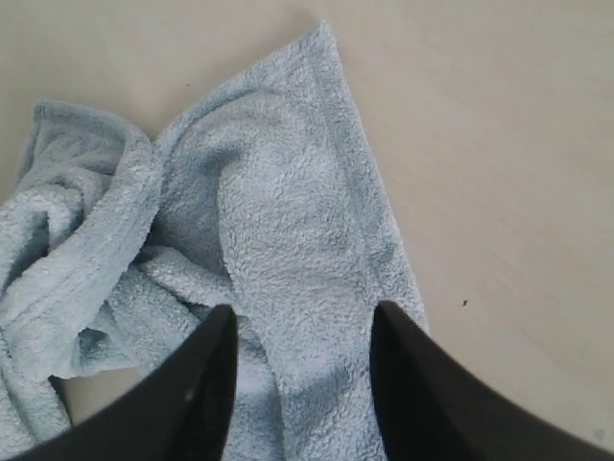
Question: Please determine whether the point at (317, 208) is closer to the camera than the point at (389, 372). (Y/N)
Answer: N

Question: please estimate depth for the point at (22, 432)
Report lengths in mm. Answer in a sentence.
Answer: I'd estimate 293 mm.

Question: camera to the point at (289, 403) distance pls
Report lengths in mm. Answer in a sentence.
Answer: The depth is 252 mm.

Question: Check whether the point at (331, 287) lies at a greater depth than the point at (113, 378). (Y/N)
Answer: N

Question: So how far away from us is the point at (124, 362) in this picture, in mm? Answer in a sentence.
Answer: It's about 314 mm away.

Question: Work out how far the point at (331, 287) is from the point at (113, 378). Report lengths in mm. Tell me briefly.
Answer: Estimated: 183 mm.

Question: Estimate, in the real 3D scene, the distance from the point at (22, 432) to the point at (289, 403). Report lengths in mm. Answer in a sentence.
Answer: My estimate is 174 mm.

